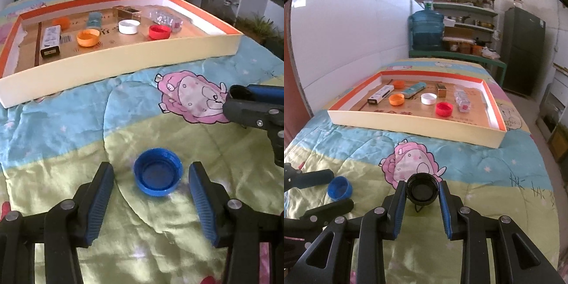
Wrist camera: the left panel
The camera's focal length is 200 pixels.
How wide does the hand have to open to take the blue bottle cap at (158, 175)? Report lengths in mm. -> About 30 millimetres
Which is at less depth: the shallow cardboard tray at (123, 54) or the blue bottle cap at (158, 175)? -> The blue bottle cap
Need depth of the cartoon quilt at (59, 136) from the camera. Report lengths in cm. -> About 13.9 centimetres
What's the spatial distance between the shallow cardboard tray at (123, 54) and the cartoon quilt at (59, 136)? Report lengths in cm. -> About 9.3 centimetres
